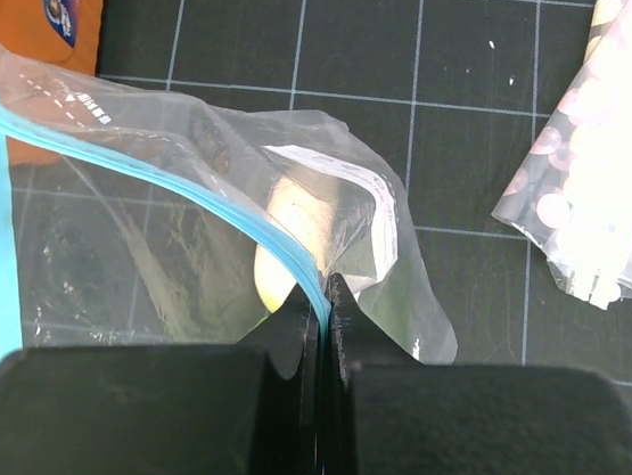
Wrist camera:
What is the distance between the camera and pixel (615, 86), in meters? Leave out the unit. 0.346
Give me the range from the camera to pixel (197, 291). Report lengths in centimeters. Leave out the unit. 35.7
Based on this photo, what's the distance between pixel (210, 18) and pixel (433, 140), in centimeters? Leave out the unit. 22.5
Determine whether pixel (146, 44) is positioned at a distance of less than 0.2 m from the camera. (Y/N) N.
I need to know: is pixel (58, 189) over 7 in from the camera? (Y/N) Y.
